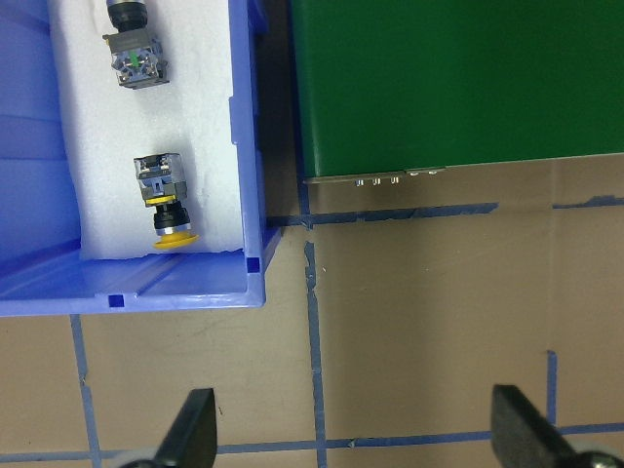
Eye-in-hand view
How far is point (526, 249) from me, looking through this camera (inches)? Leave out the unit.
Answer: 17.3
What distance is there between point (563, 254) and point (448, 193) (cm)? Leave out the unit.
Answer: 12.9
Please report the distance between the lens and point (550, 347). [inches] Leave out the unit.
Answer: 17.9
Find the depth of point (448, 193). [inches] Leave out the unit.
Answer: 17.0
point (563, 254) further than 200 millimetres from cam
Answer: yep
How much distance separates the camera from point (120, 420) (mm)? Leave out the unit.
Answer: 472
